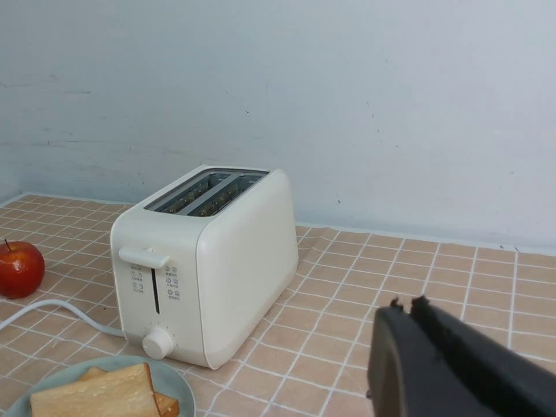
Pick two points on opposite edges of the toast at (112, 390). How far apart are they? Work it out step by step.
True size: about 10.2 cm
Endpoints: (46, 390), (153, 390)
Size in the image = 153 - 46 = 107 px
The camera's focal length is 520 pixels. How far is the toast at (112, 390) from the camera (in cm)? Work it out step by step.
Distance = focal length * true size / size in the image = 520 * 10.2 / 107 = 49.6 cm
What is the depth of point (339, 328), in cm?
61.0
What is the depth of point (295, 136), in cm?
83.8
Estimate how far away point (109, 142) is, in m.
1.046
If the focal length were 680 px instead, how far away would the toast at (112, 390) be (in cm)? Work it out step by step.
Distance = focal length * true size / size in the image = 680 * 10.2 / 107 = 64.8 cm
